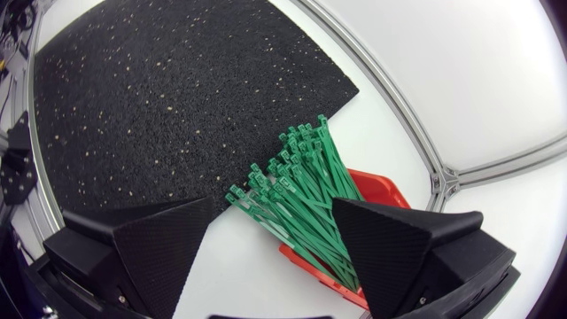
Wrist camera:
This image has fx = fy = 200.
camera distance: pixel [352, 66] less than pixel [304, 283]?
no
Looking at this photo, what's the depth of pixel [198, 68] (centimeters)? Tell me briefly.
Somewhere near 29.6 cm.
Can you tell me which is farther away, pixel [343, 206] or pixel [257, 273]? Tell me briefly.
That would be pixel [257, 273].
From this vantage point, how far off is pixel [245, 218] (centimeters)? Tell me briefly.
Around 27.1 cm.
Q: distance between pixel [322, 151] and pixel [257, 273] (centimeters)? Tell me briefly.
It's about 19.8 cm.
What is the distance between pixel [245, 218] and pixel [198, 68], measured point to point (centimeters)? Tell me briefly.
~24.6 cm
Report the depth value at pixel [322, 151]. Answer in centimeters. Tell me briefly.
The depth is 23.1 cm.
